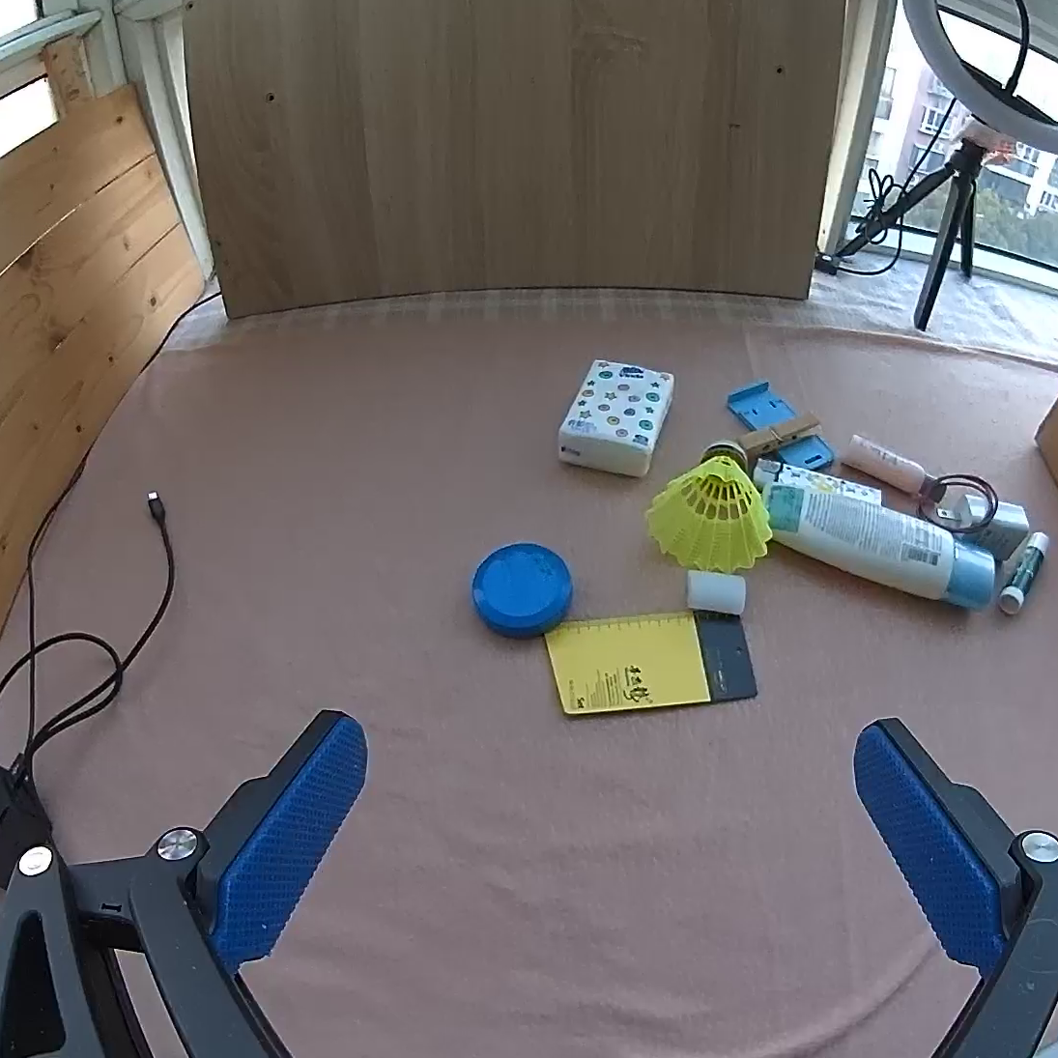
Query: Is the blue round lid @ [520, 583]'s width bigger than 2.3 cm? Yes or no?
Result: yes
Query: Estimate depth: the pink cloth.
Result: Around 21.1 cm.
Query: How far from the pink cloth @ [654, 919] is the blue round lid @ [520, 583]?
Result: 17.0 cm or so.
